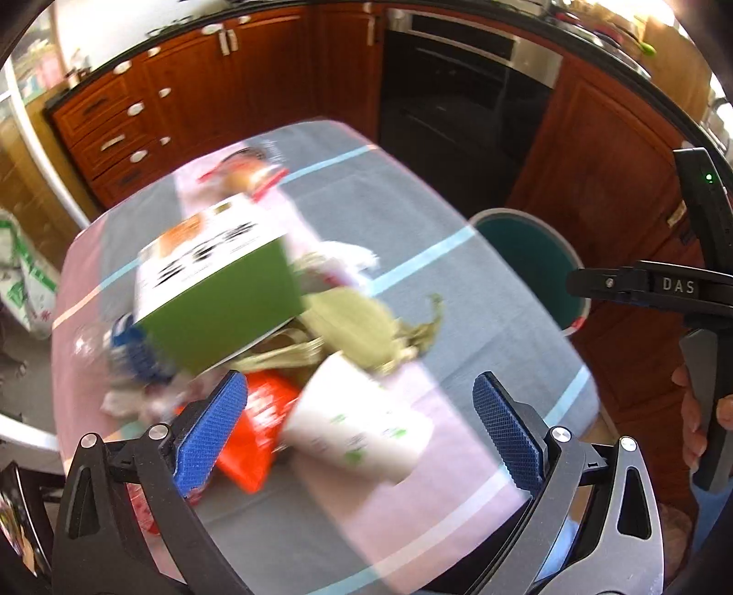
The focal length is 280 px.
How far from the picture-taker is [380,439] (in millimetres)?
151

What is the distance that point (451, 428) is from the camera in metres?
0.20

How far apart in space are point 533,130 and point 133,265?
784 mm

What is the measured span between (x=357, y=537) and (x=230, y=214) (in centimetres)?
25.6

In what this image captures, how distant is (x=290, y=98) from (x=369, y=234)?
1.27 m

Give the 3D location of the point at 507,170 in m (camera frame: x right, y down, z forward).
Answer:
(0.381, -0.324, 0.592)

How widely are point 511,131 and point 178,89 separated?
1.25 m

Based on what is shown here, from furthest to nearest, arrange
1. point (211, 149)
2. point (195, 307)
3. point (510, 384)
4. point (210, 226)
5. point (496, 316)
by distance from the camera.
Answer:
point (211, 149) > point (496, 316) > point (510, 384) > point (210, 226) > point (195, 307)

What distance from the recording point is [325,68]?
1003 mm

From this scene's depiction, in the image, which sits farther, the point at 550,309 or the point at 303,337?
the point at 550,309

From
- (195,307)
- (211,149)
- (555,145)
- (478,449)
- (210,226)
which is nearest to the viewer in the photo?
(195,307)

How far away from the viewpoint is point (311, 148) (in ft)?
1.29

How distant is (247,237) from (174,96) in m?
1.26

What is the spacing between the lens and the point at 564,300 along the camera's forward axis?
39.3 centimetres

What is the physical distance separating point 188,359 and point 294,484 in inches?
4.87

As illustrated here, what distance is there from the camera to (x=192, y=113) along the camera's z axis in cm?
89.5

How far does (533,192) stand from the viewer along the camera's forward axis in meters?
0.55

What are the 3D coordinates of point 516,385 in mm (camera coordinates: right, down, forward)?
(144, 80, 219)

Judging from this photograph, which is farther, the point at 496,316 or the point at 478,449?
the point at 496,316

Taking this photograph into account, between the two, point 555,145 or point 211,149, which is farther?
point 211,149

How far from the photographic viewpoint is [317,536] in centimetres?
15.7

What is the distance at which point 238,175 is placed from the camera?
0.32 metres

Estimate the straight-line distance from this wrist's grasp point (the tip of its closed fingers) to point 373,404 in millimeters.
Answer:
44

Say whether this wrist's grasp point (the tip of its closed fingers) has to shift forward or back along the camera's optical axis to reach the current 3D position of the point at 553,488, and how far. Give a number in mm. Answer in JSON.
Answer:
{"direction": "back", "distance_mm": 87}

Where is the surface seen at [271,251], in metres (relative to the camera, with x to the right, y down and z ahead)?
(-0.048, -0.026, 0.148)

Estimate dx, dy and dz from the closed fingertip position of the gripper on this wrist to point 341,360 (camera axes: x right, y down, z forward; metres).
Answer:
(-0.010, 0.005, 0.047)

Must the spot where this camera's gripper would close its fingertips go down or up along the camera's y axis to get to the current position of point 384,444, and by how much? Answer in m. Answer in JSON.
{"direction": "down", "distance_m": 0.052}
